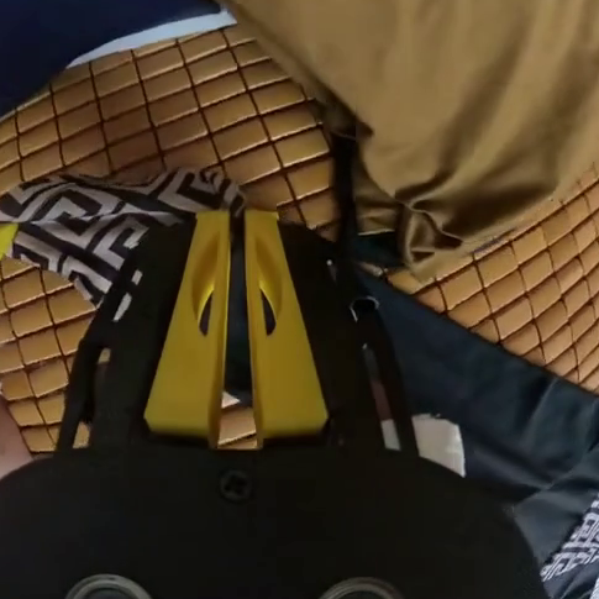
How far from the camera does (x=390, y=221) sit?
0.22 metres

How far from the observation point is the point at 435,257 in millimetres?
222

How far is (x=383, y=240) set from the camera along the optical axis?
0.22 meters

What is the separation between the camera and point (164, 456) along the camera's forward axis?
0.174 ft

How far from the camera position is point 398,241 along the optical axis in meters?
0.22

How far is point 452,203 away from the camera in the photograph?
212mm

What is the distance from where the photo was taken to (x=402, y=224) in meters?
0.21
